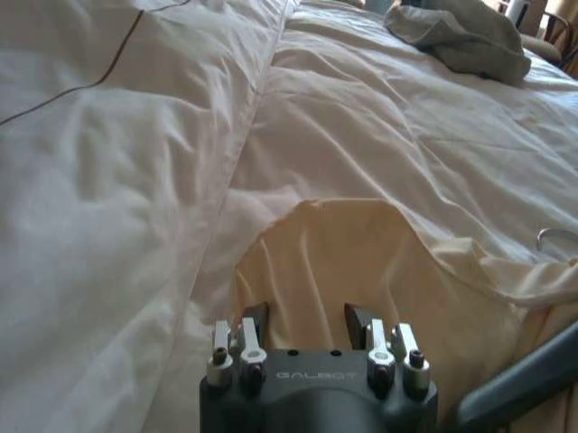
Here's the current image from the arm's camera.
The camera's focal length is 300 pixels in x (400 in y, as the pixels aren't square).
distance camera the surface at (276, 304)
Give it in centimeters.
20.9

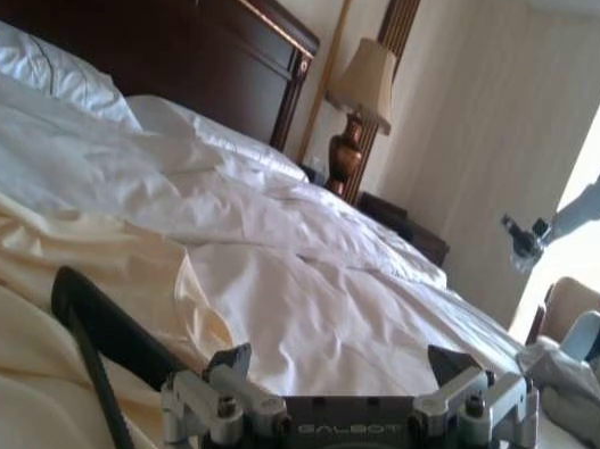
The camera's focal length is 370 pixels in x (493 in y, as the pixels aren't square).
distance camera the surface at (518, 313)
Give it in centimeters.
282.6

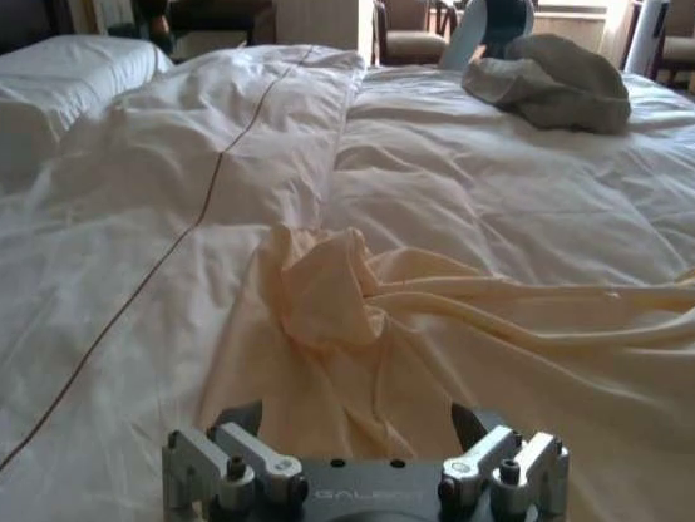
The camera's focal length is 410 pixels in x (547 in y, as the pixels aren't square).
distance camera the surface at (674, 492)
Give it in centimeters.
34.6

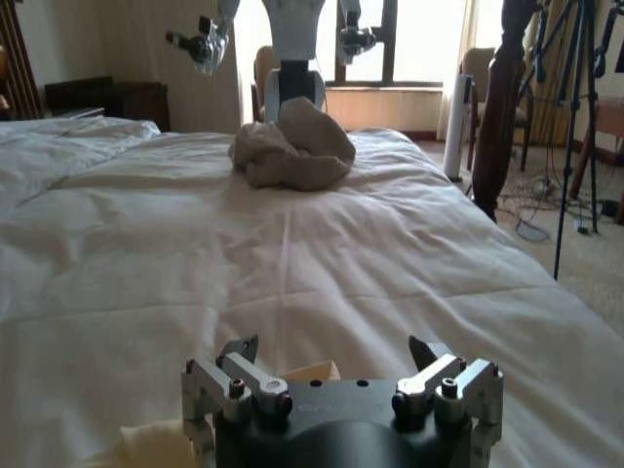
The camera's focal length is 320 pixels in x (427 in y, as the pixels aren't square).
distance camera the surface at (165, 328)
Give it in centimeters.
38.7

